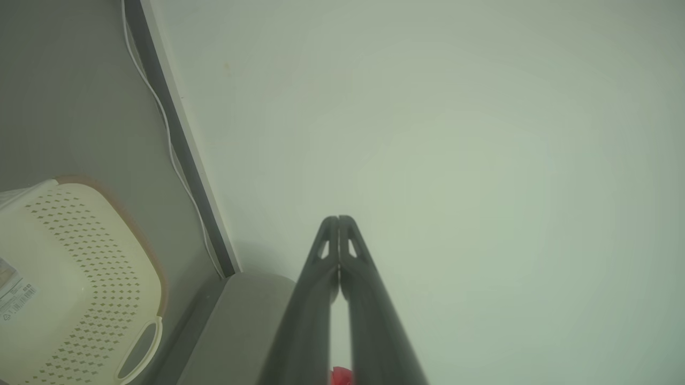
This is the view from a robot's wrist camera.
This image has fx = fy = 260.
the basket seen at (x=75, y=277)-the point at (x=326, y=33) closer to camera ... basket seen at (x=75, y=277)
far object the point at (x=423, y=315) vs the point at (x=489, y=51) ... point at (x=423, y=315)
the basket seen at (x=75, y=277) distance from the point at (x=111, y=344) (mm) ... 130
est. distance the point at (x=620, y=45) to the point at (x=433, y=367) (mm) ... 1232
the point at (x=620, y=45) distance to camera (mm) ... 530
the point at (x=111, y=344) range from camera (mm) ... 403
the point at (x=435, y=55) observed depth (mm) ... 570
measured depth of the point at (x=433, y=367) (mm) ... 1094
